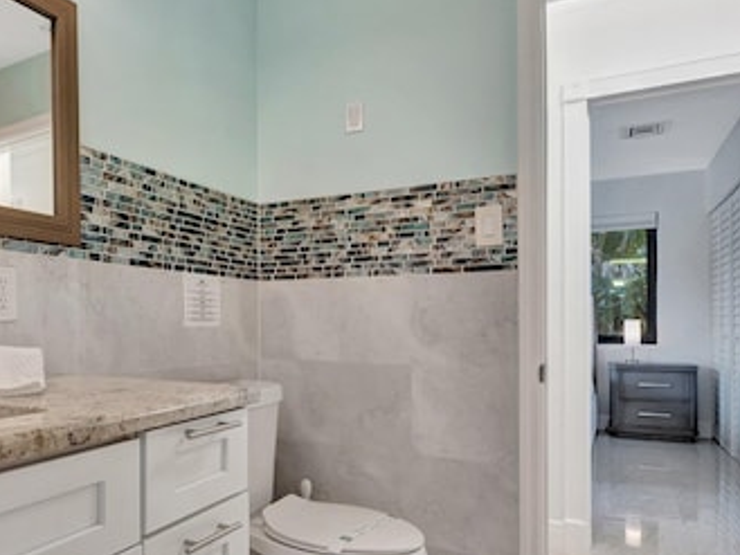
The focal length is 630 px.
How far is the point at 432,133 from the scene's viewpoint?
221cm

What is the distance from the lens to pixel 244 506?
1.24 m

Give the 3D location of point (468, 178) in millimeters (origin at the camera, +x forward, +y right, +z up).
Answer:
(2151, 302, 317)

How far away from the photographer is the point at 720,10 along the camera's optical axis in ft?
9.73

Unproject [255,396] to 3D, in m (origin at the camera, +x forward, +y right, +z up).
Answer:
(1.91, -0.37, -0.37)

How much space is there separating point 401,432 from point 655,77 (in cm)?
197

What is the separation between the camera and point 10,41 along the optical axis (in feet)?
4.64

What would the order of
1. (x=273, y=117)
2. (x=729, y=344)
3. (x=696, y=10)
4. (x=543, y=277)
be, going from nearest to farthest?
(x=543, y=277), (x=273, y=117), (x=696, y=10), (x=729, y=344)

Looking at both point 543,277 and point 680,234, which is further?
point 680,234

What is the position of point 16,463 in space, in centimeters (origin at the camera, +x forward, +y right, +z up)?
(73, -46, -24)

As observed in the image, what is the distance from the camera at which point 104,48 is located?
1717 millimetres

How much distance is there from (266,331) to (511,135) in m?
1.09

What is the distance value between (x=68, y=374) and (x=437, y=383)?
1.18 metres

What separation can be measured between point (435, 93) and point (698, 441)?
187 inches

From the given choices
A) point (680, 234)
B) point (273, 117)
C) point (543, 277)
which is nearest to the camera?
point (543, 277)

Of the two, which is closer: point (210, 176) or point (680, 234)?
point (210, 176)

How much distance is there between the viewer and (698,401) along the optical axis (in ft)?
19.2

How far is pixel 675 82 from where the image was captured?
2.99 metres

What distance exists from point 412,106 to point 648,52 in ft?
4.60

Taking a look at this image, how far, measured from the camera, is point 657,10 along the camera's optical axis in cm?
306

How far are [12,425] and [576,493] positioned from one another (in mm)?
2797

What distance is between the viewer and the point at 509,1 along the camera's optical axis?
2.14 meters
